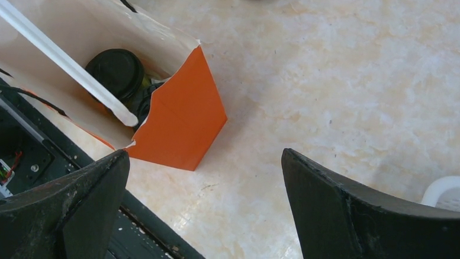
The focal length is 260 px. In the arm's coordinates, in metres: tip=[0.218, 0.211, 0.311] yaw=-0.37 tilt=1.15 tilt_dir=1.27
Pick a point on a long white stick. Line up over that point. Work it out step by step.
Long white stick: at (0, 7)
Where the gripper would land: (235, 178)
Error right in the image ≈ -0.142 m
Error up in the image ≈ 0.101 m
Image right, in the arm's axes = (cos(yaw), sin(yaw)) = (cos(-0.37), sin(-0.37)) = (0.932, -0.362)
Image up, in the arm's axes = (-sin(yaw), cos(yaw)) = (0.362, 0.932)
Move = error right * image right + error up * image up = -0.142 * (0.932, -0.362) + 0.101 * (0.362, 0.932) = (-0.096, 0.146) m
Goal = tip + move = (0.218, 0.211) + (-0.096, 0.146) = (0.122, 0.357) m
Length of the move = sqrt((-0.096)^2 + 0.146^2) = 0.175 m
Lined up before the move (within 0.02 m)? 0.175 >= 0.02, so no
